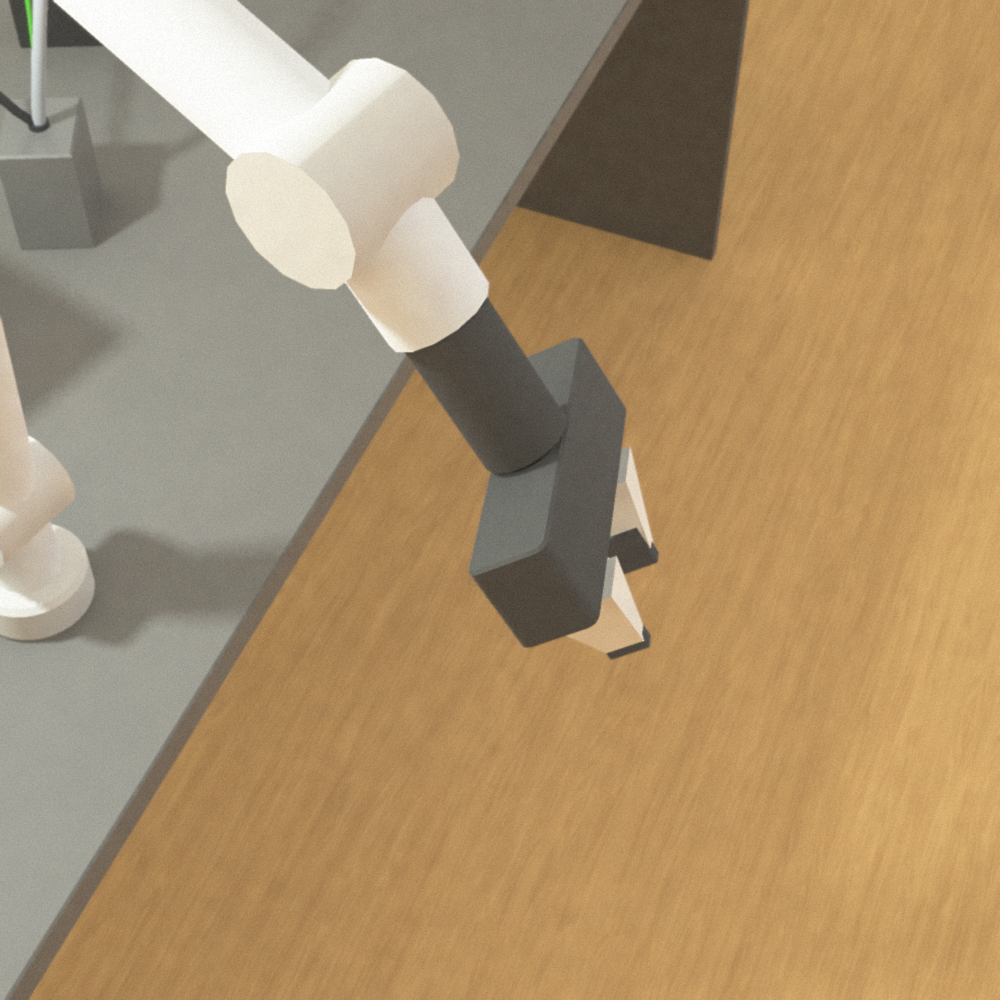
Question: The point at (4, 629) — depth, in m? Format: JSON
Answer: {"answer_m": 1.19}

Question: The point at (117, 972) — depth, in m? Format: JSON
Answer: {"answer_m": 1.80}

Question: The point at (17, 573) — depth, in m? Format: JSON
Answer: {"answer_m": 1.16}

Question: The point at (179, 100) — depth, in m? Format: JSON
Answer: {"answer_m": 0.67}

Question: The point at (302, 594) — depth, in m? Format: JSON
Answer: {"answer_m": 2.11}

